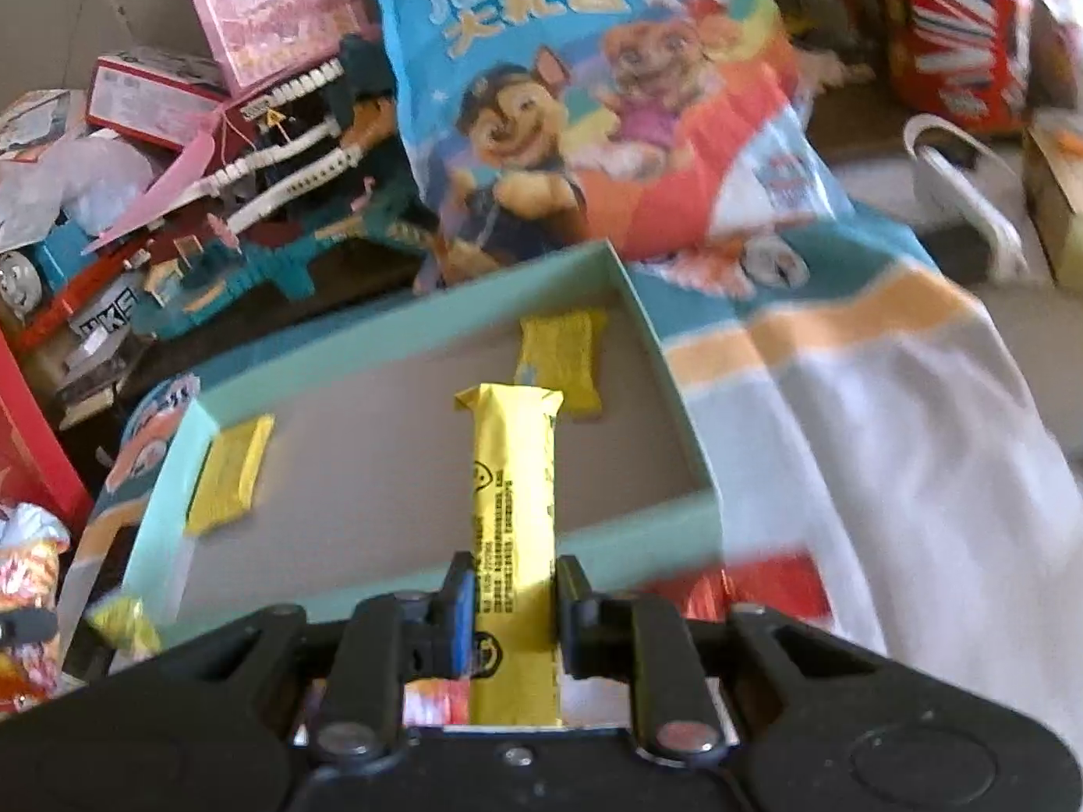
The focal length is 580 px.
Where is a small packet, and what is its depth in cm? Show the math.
Pixel: (560, 344)
Edges: (519, 358), (596, 362)
Apparent span = sqrt((596 - 519)^2 + (362 - 358)^2) = 77 px
True span: about 5.3 cm
Distance = focal length * true span / apparent span = 580 * 5.3 / 77 = 39.9 cm
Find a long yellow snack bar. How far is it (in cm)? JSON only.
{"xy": [513, 474], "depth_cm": 13.2}
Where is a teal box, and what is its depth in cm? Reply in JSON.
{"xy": [361, 510], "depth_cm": 37.3}
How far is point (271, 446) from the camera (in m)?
0.45
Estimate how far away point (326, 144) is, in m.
0.67
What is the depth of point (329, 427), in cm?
44.4
